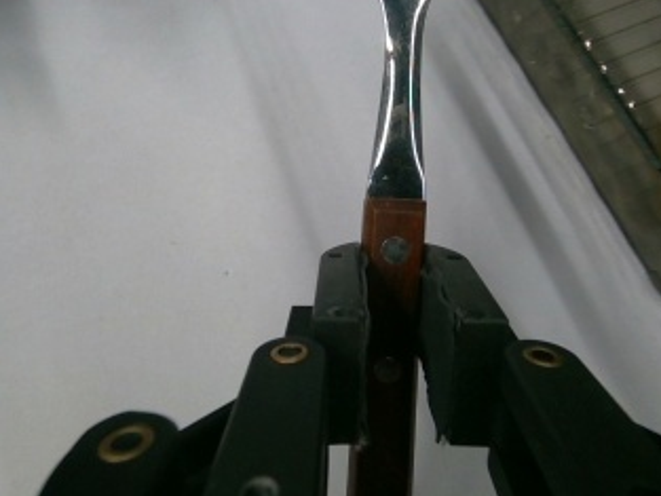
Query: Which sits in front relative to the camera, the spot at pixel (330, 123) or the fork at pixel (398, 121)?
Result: The fork at pixel (398, 121).
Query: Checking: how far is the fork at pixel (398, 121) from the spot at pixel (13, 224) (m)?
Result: 0.150 m.
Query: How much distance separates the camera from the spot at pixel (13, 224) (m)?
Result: 0.166 m.
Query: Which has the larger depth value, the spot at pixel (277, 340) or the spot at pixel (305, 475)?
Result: The spot at pixel (277, 340).
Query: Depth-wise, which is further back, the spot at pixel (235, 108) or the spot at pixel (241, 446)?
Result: The spot at pixel (235, 108).
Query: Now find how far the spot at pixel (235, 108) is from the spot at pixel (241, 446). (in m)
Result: 0.147 m.
